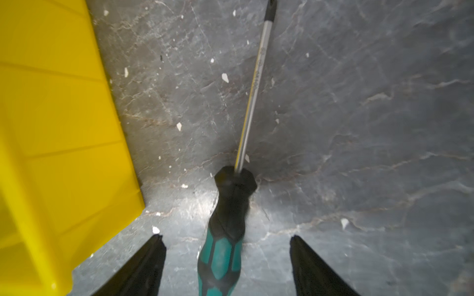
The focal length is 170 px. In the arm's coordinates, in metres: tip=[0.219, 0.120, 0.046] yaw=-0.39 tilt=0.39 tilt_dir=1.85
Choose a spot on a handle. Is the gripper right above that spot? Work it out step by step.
Handle: at (222, 256)
Where the gripper would land: (238, 225)
Error right in the image ≈ -0.009 m
Error up in the image ≈ -0.019 m
Image right, in the arm's axes = (cos(yaw), sin(yaw)) = (cos(-0.39), sin(-0.39)) = (0.925, -0.380)
Image up, in the arm's axes = (-sin(yaw), cos(yaw)) = (0.380, 0.925)
Move = error right × image right + error up × image up = -0.009 × (0.925, -0.380) + (-0.019) × (0.380, 0.925) = (-0.016, -0.014) m
New position = tip + move = (0.219, 0.120) + (-0.016, -0.014) = (0.203, 0.106) m
Distance to move = √((-0.016)² + (-0.014)²) = 0.021 m
Lined up (within 0.02 m)? 0.021 ≥ 0.02, so no
